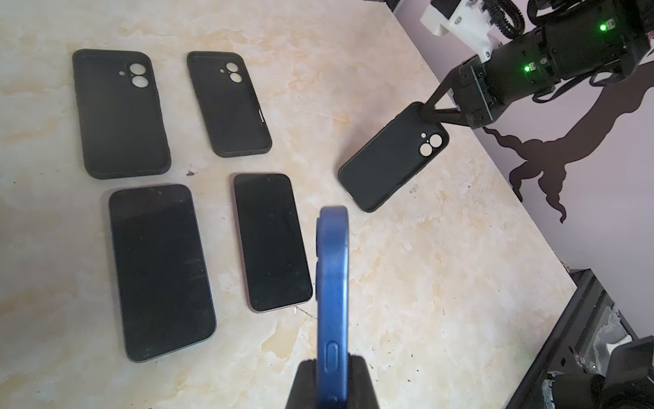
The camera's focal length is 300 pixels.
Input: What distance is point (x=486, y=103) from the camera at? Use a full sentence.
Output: Point (x=486, y=103) is at a depth of 12.4 in.
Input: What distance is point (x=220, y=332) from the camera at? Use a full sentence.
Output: Point (x=220, y=332) is at a depth of 11.2 in.
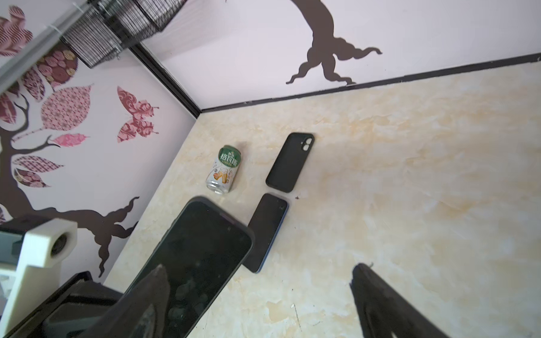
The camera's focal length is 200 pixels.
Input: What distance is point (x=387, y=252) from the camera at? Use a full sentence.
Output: Point (x=387, y=252) is at a depth of 12.7 in.
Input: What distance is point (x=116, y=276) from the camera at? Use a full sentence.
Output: Point (x=116, y=276) is at a depth of 22.6 in.
